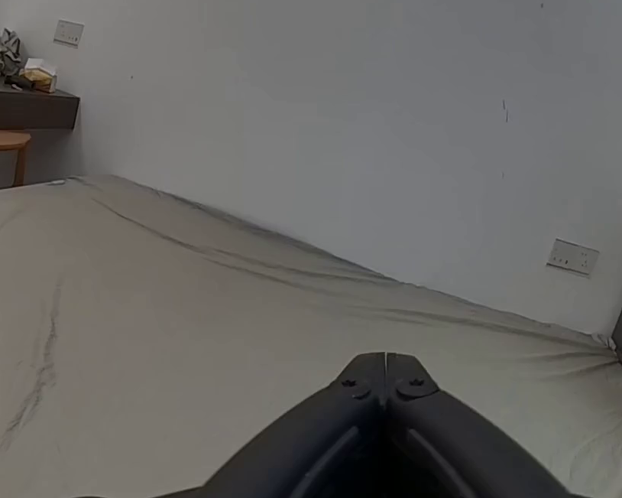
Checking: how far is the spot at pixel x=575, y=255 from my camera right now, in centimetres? ~130.2 cm
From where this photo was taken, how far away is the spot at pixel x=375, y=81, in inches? ~52.4 in
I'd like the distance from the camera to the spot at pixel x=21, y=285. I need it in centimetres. ~77.9 cm
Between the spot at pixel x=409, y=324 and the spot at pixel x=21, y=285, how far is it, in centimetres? ~93.7 cm
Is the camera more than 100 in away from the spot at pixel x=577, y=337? no
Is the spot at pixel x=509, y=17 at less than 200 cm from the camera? yes
